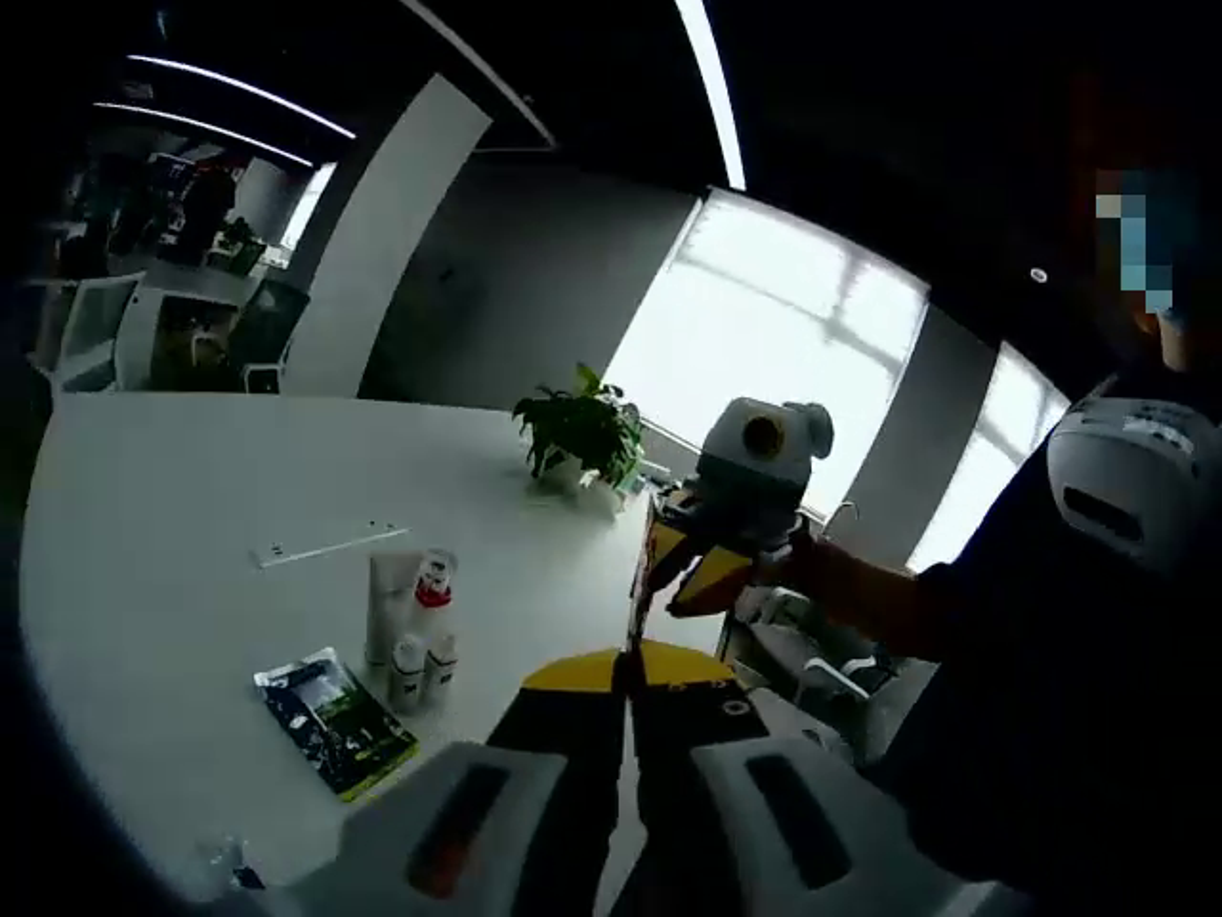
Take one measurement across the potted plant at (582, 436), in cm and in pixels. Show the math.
Physical size ≈ 32.3 cm
Edge pixels: (557, 391), (609, 486)
Size in pixels = √((609 − 557)² + (486 − 391)²) = 108 px
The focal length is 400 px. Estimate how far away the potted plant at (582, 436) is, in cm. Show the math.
Depth = focal length × physical size / size in pixels = 400 × 32.3 / 108 = 119.6 cm
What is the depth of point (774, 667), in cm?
140.5
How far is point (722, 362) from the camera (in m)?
2.50
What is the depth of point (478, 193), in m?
2.98
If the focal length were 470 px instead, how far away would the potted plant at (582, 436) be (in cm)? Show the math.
Depth = focal length × physical size / size in pixels = 470 × 32.3 / 108 = 140.6 cm
